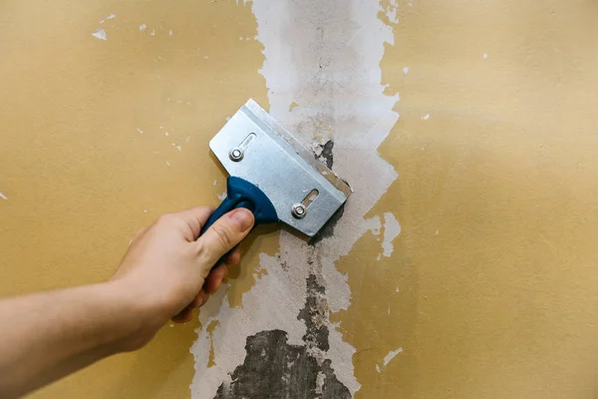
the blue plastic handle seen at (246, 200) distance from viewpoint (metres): 0.553
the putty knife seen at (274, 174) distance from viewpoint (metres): 0.559
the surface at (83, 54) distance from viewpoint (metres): 0.590
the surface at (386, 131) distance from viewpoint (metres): 0.572
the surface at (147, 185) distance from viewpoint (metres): 0.583
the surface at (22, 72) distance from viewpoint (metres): 0.593
